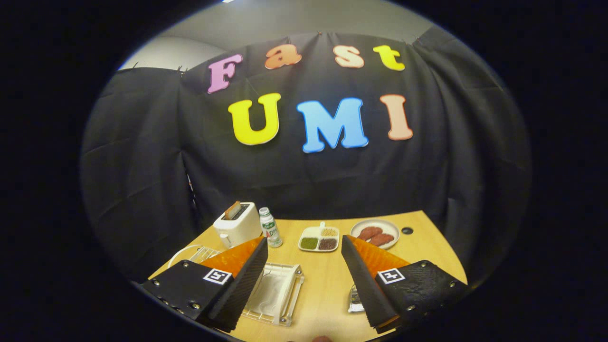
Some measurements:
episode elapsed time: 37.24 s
If you stretched a string from the surface at (425,179) straight to the surface at (305,249), how long would it be in meters?
Answer:
0.832
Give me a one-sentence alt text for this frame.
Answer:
Fisheye view of a two-fingered gripper over a wooden table with food items and a toaster, in front of a black curtain with colourful letters.
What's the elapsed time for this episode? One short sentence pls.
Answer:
The elapsed time is 37.24 s.
Out of the spot @ (323,289) and the surface at (310,186), which one is the farther away?
Answer:
surface at (310,186)
How far would I have to move to get from the spot @ (323,289) to the surface at (371,161) in a straight line in meters?
Answer:
0.717
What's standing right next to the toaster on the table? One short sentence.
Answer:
A small bottle is standing next to the toaster.
Which one is deeper in the image, the surface at (305,249) or the surface at (318,222)?
Answer:
surface at (318,222)
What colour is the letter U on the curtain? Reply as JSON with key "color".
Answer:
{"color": "yellow"}
